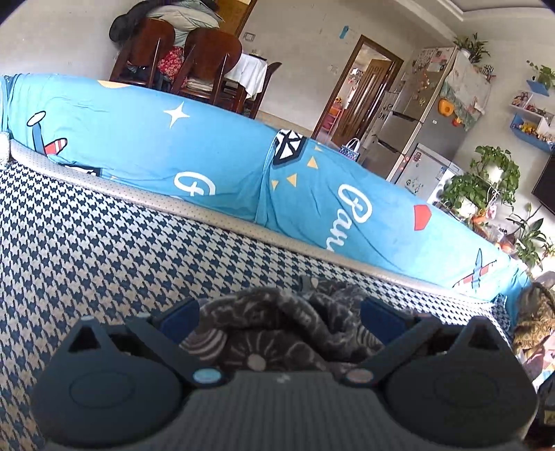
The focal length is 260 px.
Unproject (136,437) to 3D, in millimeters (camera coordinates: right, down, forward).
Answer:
(-30, 41, 34)

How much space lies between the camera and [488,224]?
147.4 cm

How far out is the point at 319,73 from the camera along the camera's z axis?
11.384 feet

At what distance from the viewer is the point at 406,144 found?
2.068m

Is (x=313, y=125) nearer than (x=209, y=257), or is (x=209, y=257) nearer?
(x=209, y=257)

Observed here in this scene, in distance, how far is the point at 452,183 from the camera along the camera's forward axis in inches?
62.46

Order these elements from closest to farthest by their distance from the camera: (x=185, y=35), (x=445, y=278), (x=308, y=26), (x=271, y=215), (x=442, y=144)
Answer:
(x=271, y=215) → (x=445, y=278) → (x=185, y=35) → (x=442, y=144) → (x=308, y=26)

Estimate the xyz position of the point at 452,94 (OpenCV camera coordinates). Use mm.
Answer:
(1557, -1331, 1723)

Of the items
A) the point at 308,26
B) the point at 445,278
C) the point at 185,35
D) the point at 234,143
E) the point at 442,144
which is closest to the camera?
the point at 234,143

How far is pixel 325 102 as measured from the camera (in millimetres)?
3770

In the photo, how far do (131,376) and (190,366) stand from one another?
0.017 meters

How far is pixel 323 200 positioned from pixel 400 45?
461.1 cm

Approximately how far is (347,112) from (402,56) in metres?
1.544

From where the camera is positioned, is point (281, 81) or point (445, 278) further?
point (281, 81)

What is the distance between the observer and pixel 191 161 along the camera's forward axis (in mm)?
413

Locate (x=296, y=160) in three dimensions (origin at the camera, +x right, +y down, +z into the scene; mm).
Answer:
(24, -139, 442)

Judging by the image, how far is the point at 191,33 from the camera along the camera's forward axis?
3.630 feet

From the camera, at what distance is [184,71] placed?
1263mm

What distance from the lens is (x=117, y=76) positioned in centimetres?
114.4

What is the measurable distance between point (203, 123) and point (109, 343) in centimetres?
41.6

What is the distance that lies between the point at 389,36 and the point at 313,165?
177.63 inches

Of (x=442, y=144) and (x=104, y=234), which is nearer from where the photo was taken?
(x=104, y=234)

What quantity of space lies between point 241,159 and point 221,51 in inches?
50.21
